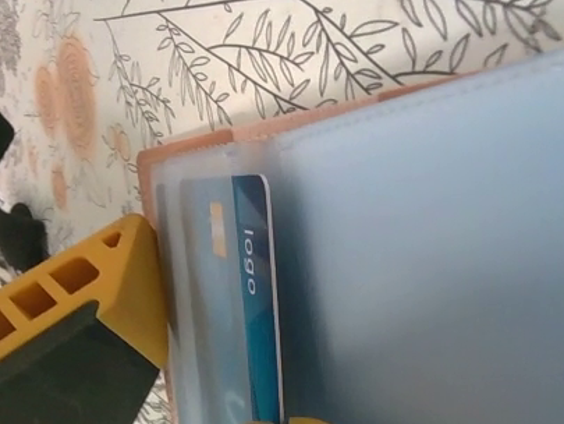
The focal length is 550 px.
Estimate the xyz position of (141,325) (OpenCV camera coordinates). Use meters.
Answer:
(-0.036, 0.029, 0.138)

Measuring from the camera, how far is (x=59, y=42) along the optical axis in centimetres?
21.7

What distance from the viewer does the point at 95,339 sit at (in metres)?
0.13

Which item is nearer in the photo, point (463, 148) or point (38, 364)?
point (463, 148)

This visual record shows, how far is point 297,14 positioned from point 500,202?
57mm

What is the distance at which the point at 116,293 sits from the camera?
130 millimetres

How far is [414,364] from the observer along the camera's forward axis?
0.08 meters

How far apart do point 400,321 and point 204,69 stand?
0.08 meters

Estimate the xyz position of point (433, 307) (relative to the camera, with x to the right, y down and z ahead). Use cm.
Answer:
(2.1, 1.3, 7.6)

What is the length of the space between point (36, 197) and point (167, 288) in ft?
0.57

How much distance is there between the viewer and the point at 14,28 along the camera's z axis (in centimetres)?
27.0

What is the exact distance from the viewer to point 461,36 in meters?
0.08

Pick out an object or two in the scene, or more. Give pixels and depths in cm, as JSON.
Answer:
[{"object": "blue credit card", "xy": [251, 281], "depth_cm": 10.2}, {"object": "card holder", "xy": [458, 265], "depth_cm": 7.1}]

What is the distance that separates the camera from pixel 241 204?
103 millimetres

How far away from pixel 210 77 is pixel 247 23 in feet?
0.06

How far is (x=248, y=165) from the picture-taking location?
10.8cm

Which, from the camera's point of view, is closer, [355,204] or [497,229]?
[497,229]

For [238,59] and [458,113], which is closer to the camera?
[458,113]
